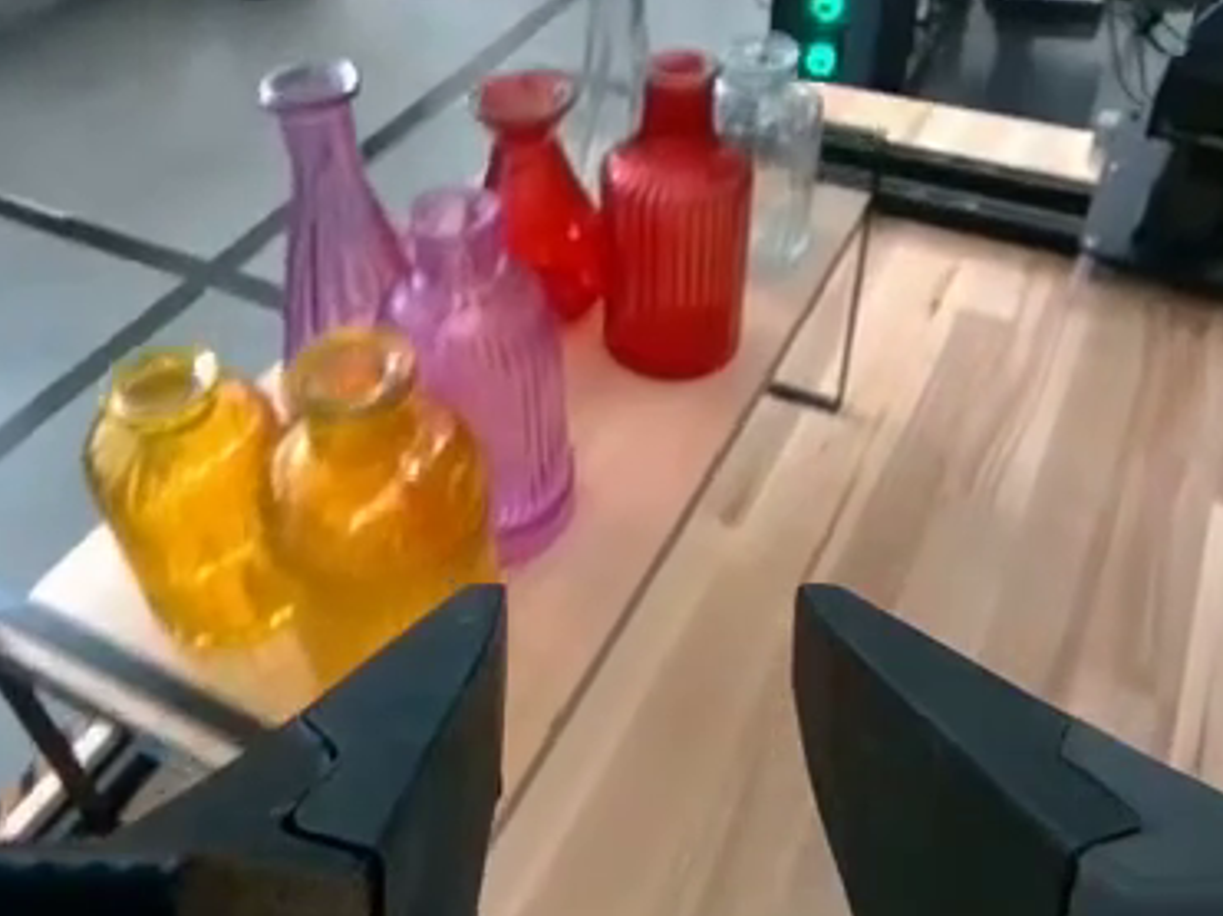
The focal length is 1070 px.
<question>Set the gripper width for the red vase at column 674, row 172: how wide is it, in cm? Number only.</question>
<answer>5.4</answer>
